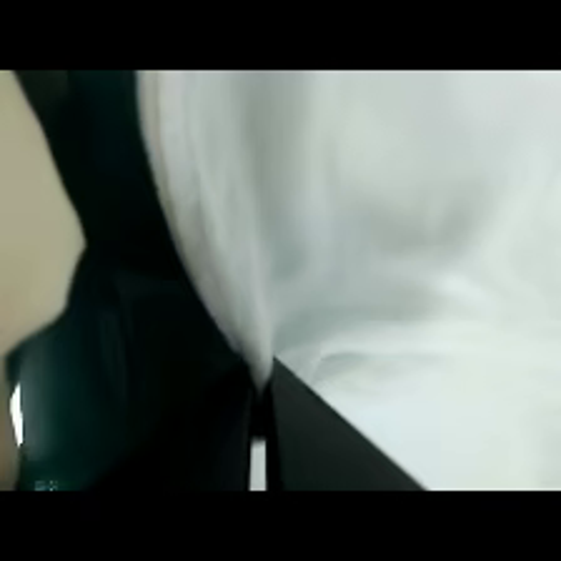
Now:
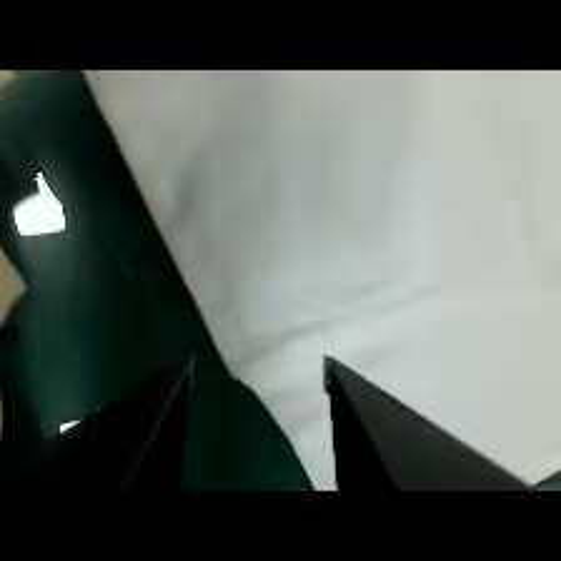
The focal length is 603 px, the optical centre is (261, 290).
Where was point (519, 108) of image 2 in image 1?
out of view
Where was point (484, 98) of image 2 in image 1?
out of view
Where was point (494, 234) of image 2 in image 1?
out of view
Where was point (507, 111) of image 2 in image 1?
out of view
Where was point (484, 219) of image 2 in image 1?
out of view
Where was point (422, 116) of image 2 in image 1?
out of view
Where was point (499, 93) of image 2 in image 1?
out of view
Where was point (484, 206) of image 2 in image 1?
out of view
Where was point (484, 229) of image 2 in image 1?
out of view
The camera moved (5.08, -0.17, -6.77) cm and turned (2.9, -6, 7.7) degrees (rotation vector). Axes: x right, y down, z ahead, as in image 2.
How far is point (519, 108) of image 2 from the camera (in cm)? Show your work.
Match in image 1: out of view, so can't triangulate
Estimated depth ≈ 26.8 cm
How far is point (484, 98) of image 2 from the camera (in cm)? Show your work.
Match in image 1: out of view, so can't triangulate
Estimated depth ≈ 26.2 cm
